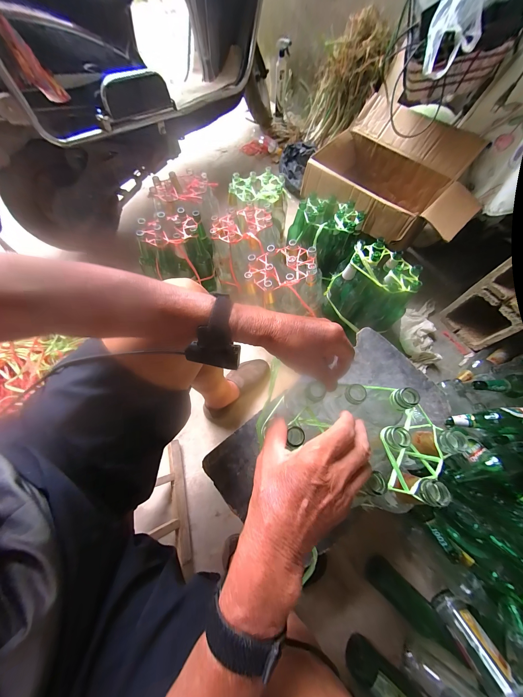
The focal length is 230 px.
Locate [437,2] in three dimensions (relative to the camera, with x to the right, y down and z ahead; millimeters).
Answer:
(436, -856, 564)

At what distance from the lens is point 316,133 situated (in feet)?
4.444

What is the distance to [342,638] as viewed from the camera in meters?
0.549

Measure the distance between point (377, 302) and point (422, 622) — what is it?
81.6cm

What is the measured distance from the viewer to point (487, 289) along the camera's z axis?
2.372ft

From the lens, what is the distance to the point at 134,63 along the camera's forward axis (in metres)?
0.758

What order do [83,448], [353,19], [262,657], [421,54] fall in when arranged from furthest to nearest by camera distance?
[353,19] > [421,54] > [83,448] > [262,657]

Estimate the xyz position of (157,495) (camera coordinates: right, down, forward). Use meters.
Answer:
(-0.305, 0.429, 0.665)

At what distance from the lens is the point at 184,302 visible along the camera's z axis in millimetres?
243

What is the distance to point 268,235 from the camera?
33.39 inches

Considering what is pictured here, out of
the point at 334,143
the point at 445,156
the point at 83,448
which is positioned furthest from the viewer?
the point at 334,143

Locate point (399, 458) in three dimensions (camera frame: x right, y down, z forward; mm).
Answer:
(174, 140, 289)

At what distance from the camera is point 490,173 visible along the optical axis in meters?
0.745

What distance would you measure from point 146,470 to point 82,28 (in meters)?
1.218

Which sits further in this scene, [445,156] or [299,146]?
[299,146]

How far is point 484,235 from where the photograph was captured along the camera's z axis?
0.855 metres

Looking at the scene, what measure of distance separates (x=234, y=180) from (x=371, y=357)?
792 mm

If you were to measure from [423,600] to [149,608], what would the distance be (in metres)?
0.694

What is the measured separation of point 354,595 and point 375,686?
5.24 inches

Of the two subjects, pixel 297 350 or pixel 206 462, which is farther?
pixel 206 462

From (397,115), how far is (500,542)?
1.357 metres

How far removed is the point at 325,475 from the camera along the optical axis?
0.213 metres

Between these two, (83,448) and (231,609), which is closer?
(231,609)
